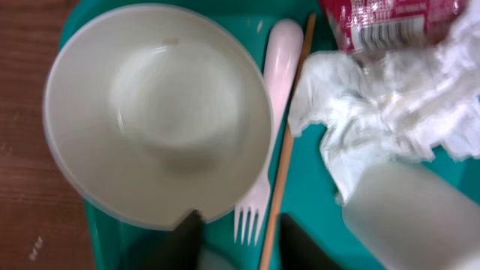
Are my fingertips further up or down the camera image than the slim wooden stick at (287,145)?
The fingertips are further down in the camera image.
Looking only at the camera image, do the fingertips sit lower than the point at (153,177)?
Yes.
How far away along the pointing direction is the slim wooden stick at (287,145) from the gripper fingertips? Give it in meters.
About 0.085 m along the axis.
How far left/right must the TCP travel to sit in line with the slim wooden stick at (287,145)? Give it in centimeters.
Something like 3.5 cm right.
